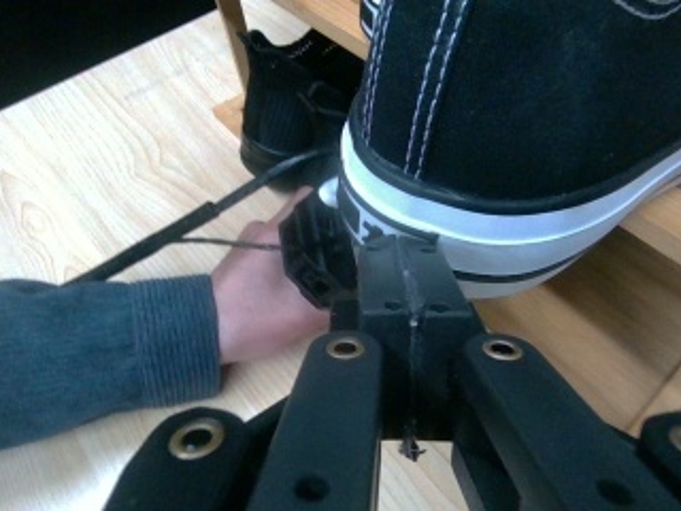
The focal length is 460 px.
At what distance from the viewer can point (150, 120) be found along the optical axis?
48.4 cm

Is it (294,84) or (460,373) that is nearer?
(460,373)

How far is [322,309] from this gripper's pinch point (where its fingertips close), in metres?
0.161

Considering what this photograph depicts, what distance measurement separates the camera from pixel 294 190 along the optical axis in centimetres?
41.5

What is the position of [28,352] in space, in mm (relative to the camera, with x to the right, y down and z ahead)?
(-162, 50, 242)

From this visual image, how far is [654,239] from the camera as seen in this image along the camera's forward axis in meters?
0.151

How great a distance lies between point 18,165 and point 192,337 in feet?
1.079

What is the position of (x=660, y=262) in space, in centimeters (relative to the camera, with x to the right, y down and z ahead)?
(24.4, 0.6, 34.4)

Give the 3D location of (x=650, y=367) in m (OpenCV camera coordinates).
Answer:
(0.208, 0.075, 0.303)

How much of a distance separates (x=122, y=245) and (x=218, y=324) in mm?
171

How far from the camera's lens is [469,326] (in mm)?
80

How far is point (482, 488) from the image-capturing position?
6.9 centimetres

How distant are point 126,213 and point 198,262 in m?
0.094

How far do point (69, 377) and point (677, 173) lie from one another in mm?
287

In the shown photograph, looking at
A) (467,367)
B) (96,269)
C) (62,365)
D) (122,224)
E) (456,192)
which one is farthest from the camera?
(122,224)

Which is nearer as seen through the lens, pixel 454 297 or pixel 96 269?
pixel 454 297

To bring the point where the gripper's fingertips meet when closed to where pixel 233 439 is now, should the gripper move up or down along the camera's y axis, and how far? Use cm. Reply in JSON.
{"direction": "down", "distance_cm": 1.7}

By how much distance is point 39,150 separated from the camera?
1.546 ft

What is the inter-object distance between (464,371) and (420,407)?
15 millimetres

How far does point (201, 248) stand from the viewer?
1.281ft

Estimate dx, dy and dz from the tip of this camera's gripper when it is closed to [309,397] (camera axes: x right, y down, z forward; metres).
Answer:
(-0.015, 0.013, -0.049)

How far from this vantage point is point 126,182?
43.8 centimetres

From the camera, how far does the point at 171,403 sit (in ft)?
0.981

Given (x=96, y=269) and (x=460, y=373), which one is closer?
(x=460, y=373)

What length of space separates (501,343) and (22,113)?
1.940 feet

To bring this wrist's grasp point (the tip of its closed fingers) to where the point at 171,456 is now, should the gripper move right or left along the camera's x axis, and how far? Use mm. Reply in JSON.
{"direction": "left", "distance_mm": 31}

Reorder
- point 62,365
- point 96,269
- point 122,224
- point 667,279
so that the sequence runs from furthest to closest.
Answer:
1. point 122,224
2. point 667,279
3. point 96,269
4. point 62,365
